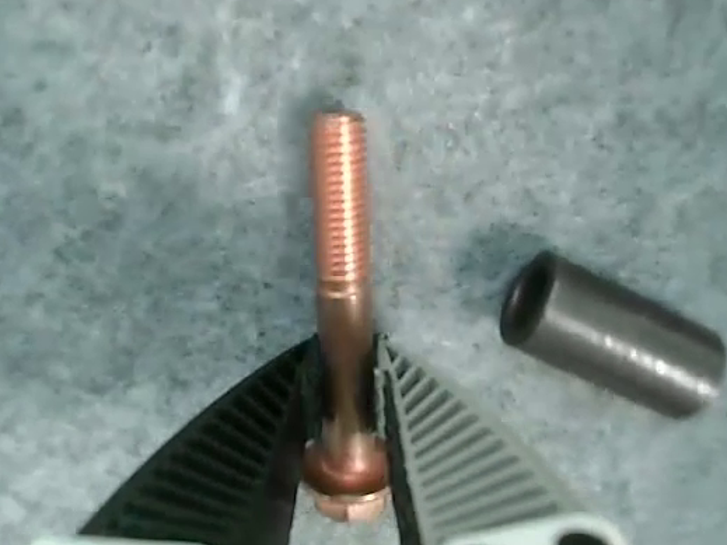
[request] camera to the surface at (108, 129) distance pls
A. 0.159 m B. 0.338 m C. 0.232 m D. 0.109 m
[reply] D.
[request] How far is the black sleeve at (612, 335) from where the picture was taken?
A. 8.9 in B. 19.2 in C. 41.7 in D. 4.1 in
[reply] D.
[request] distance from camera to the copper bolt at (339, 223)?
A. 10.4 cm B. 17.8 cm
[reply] A.
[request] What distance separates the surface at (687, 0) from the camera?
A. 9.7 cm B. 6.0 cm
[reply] A.
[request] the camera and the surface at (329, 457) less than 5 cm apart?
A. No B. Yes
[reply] A.
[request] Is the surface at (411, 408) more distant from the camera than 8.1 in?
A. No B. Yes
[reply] A.
